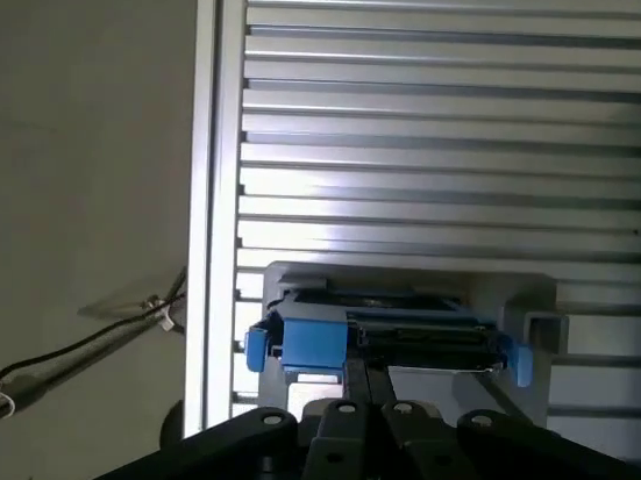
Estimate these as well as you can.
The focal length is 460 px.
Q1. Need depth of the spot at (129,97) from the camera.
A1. 115.8 centimetres

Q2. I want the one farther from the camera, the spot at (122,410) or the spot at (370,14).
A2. the spot at (122,410)

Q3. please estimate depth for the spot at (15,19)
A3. 116.9 centimetres

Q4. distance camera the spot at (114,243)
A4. 116.4 centimetres

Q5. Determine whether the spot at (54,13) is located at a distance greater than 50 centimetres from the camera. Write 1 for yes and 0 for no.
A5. 1

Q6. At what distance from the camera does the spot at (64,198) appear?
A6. 116.9 centimetres

